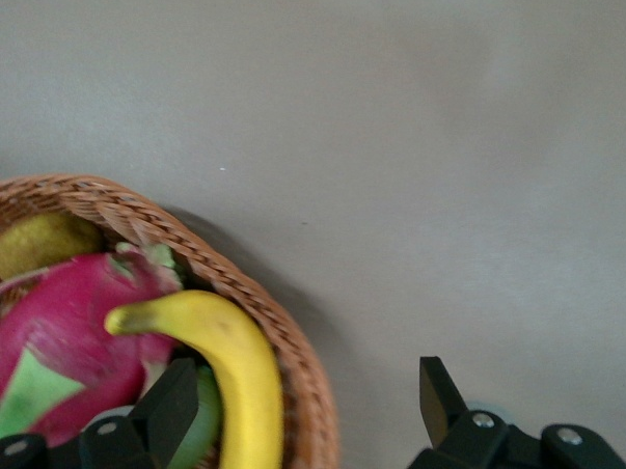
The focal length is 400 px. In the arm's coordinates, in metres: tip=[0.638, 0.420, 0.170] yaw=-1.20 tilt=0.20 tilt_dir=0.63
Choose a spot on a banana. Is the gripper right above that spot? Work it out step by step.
Banana: pixel (201, 319)
Going straight down, the gripper lands at: (331, 309)
Error right in the image ~ -0.077 m
Error up in the image ~ 0.005 m (measured parallel to the ground, though from here the point appears below the landing spot)
Image right, in the arm's axes = (cos(yaw), sin(yaw)) = (cos(-1.20), sin(-1.20)) = (0.362, -0.932)
Image up, in the arm's axes = (-sin(yaw), cos(yaw)) = (0.932, 0.362)
Move = error right * image right + error up * image up = -0.077 * (0.362, -0.932) + 0.005 * (0.932, 0.362) = (-0.023, 0.074) m
New position = tip + move = (0.638, 0.420) + (-0.023, 0.074) = (0.615, 0.494) m
Length of the move = sqrt((-0.023)**2 + 0.074**2) = 0.077 m
Lined up (within 0.02 m)? 0.077 >= 0.02, so no
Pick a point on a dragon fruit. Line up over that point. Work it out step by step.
Dragon fruit: pixel (67, 370)
Going straight down, the gripper lands at: (331, 309)
Error right in the image ~ -0.142 m
Error up in the image ~ -0.019 m
Image right, in the arm's axes = (cos(yaw), sin(yaw)) = (cos(-1.20), sin(-1.20)) = (0.362, -0.932)
Image up, in the arm's axes = (-sin(yaw), cos(yaw)) = (0.932, 0.362)
Move = error right * image right + error up * image up = -0.142 * (0.362, -0.932) + (-0.019) * (0.932, 0.362) = (-0.069, 0.125) m
New position = tip + move = (0.638, 0.420) + (-0.069, 0.125) = (0.569, 0.545) m
Length of the move = sqrt((-0.069)**2 + 0.125**2) = 0.143 m
Lined up before the move (within 0.02 m)? 0.143 >= 0.02, so no
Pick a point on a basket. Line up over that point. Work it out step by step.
Basket: pixel (126, 215)
Going straight down, the gripper lands at: (331, 309)
Error right in the image ~ -0.139 m
Error up in the image ~ 0.075 m
Image right, in the arm's axes = (cos(yaw), sin(yaw)) = (cos(-1.20), sin(-1.20)) = (0.362, -0.932)
Image up, in the arm's axes = (-sin(yaw), cos(yaw)) = (0.932, 0.362)
Move = error right * image right + error up * image up = -0.139 * (0.362, -0.932) + 0.075 * (0.932, 0.362) = (0.020, 0.157) m
New position = tip + move = (0.638, 0.420) + (0.020, 0.157) = (0.658, 0.577) m
Length of the move = sqrt(0.020**2 + 0.157**2) = 0.158 m
Lined up before the move (within 0.02 m)? 0.158 >= 0.02, so no
